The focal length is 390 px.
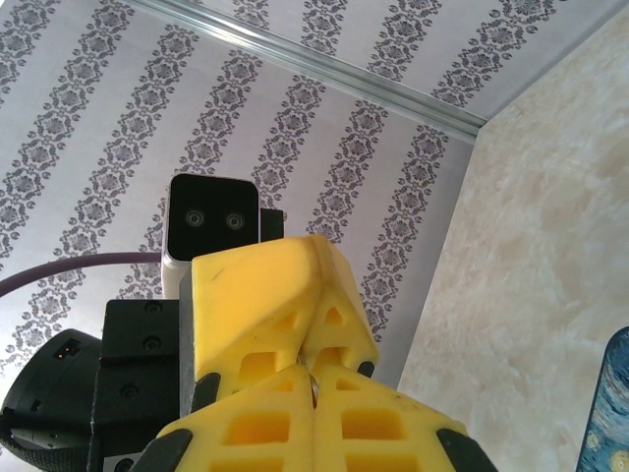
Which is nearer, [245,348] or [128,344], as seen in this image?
[245,348]

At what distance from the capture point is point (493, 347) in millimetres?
416

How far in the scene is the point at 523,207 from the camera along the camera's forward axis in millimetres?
462

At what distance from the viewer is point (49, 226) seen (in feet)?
2.27

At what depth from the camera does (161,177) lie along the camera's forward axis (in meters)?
0.72

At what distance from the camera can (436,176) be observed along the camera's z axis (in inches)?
30.00

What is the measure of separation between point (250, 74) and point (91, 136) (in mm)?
322

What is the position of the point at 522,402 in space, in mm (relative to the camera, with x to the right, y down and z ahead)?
(185, 145, 341)

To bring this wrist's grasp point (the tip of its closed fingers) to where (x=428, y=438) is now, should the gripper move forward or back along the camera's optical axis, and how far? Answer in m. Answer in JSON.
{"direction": "back", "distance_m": 0.032}

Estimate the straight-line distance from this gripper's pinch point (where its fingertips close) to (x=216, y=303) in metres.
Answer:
0.03

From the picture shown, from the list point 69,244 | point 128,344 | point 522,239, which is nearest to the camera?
point 128,344

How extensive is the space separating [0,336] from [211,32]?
26.64 inches

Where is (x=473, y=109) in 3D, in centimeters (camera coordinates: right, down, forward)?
(30.3, -24.9, 73.4)

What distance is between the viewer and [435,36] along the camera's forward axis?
0.61 m

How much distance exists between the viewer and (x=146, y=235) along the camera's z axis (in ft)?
2.31

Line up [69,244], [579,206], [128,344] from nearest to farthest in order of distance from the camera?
[128,344] < [579,206] < [69,244]

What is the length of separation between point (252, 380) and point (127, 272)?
673 millimetres

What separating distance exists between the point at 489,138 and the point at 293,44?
1.342ft

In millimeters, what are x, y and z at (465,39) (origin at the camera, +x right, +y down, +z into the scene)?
(232, -308, 589)

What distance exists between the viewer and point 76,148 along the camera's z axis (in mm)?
714

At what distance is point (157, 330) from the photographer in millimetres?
146

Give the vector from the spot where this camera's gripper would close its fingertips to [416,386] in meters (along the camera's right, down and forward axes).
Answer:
(0.150, 0.182, 0.478)

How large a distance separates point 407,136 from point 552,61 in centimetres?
27.4

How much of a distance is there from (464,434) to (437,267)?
632 millimetres

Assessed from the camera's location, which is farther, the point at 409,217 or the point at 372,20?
the point at 409,217

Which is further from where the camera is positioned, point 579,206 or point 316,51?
point 316,51

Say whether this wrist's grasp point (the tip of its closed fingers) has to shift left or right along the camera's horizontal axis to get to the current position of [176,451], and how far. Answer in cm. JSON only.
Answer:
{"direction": "left", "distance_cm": 2.2}
